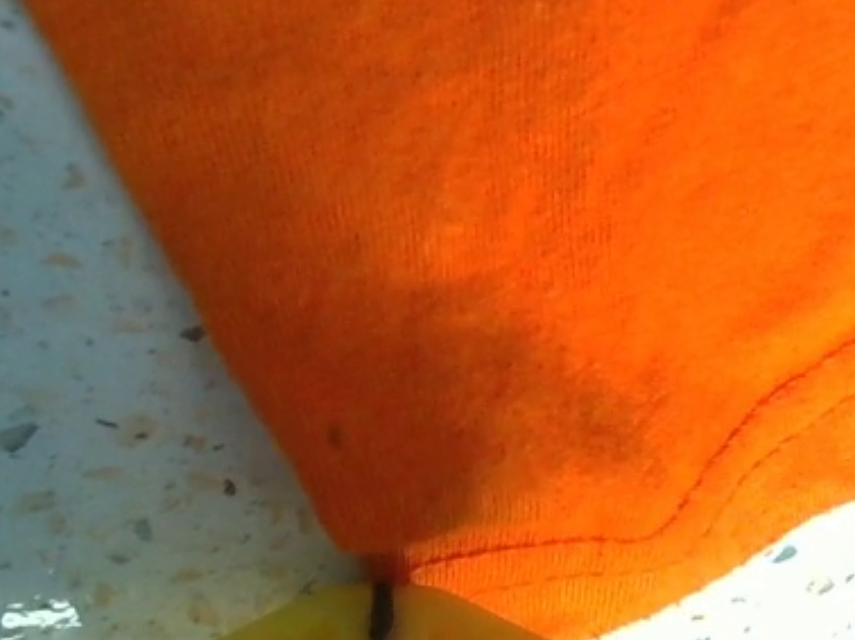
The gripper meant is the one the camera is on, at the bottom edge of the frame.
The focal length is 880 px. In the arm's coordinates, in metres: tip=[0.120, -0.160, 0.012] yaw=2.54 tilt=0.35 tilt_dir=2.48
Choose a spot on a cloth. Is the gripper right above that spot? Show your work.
Cloth: at (600, 143)
Spot straight below the gripper: (371, 611)
Gap right in the picture ≈ 0.020 m
Gap up in the picture ≈ 0.052 m
Picture right, in the arm's axes = (cos(yaw), sin(yaw)) = (cos(2.54), sin(2.54)) = (-0.824, 0.566)
Picture up, in the arm's axes = (-sin(yaw), cos(yaw)) = (-0.566, -0.824)
Move = gap right × picture right + gap up × picture up = 0.020 × (-0.824, 0.566) + 0.052 × (-0.566, -0.824) = (-0.046, -0.032) m
Target = tip + move = (0.120, -0.160) + (-0.046, -0.032) = (0.074, -0.192) m
Distance to move = √((-0.046)² + (-0.032)²) = 0.056 m
Lined up (within 0.02 m)? 0.056 ≥ 0.02, so no
